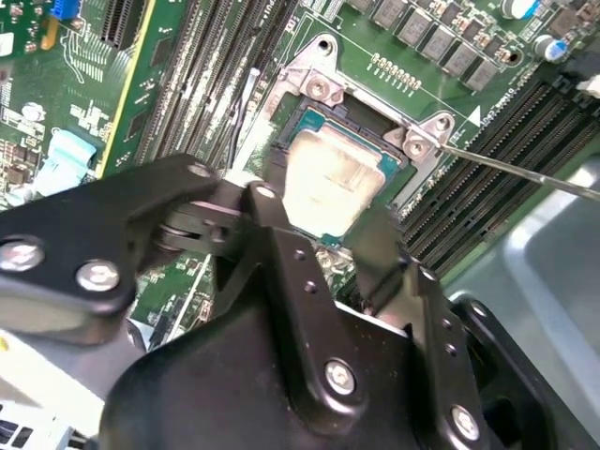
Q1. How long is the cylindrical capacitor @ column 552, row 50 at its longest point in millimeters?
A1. About 11 millimetres

